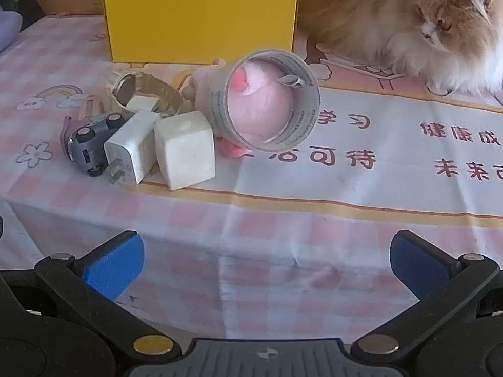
Is the white cube at 185,145 narrow enough for the jaws at an opening of 0.8in? (Y/N)
=> N
In the wrist camera's frame, what's the left/right, up/down and forward/back translation from the white cube at 185,145 to the pink plush toy at 259,103? Answer in inches.
=> Right by 2.1in, up by 1.3in, forward by 1.3in
